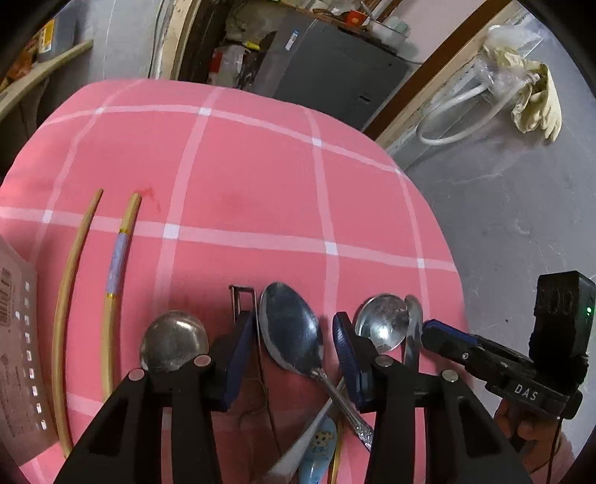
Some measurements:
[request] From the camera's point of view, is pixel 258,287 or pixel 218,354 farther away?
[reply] Pixel 258,287.
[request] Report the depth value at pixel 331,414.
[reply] Approximately 11.2 cm.
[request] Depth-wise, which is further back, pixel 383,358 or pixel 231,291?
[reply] Pixel 231,291.
